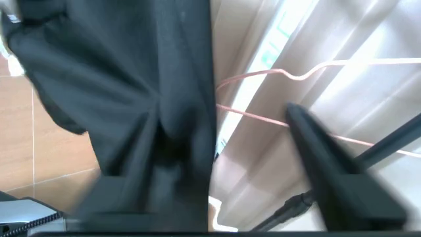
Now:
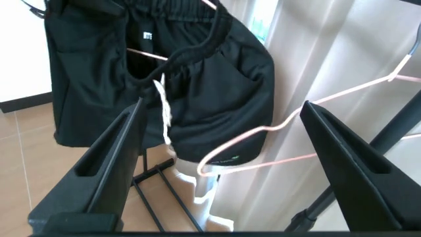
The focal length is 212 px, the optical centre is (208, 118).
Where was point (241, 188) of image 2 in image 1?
[238, 170]
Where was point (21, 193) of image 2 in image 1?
[27, 131]
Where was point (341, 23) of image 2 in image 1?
[387, 12]
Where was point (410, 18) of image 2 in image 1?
out of view
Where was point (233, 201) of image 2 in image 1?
[227, 181]
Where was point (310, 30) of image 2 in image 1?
[350, 17]
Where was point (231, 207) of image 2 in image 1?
[224, 187]
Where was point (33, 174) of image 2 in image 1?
[40, 116]
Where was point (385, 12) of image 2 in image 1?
out of view
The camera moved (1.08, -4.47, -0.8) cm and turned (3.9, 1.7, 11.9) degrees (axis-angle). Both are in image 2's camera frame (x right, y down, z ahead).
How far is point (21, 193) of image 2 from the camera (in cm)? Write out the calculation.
In image 1: (27, 131)
Lens distortion: too large to triangulate
Depth by eye ≈ 104.5 cm
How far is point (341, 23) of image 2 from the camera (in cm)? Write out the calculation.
In image 1: (387, 12)
Lens distortion: too large to triangulate
Depth by eye ≈ 44.9 cm
